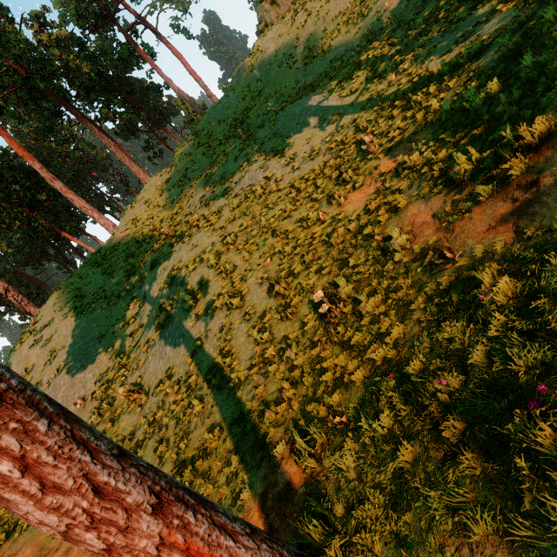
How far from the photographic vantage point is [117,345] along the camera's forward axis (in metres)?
13.3

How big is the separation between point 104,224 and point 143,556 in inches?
1271

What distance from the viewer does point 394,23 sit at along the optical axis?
15.6 meters

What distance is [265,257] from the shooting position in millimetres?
9688

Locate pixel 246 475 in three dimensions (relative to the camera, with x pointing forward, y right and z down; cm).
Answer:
(504, -57, 356)

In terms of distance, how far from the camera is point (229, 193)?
1551 centimetres

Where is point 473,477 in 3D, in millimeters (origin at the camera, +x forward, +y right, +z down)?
(2543, 1776, 1816)

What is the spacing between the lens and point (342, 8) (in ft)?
65.7

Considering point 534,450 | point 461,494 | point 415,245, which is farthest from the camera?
point 415,245

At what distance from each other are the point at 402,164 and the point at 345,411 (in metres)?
6.78

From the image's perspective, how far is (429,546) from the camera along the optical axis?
252cm

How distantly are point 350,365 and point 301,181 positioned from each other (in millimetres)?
9286

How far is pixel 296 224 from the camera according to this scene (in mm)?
10148

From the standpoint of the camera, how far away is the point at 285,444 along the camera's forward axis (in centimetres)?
474

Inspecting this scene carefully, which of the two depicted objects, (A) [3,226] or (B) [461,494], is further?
(A) [3,226]

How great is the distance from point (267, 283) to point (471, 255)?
563 centimetres

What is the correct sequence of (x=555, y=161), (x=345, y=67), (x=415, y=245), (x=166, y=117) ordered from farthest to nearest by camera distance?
(x=166, y=117), (x=345, y=67), (x=415, y=245), (x=555, y=161)

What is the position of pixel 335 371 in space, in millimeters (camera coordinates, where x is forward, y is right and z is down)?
(5055, 1035, 1682)

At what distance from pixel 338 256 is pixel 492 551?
18.7 feet

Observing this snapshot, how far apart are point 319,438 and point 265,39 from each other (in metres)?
32.4

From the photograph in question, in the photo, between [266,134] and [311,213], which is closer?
[311,213]

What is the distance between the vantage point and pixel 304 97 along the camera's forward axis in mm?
17391

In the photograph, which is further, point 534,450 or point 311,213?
point 311,213
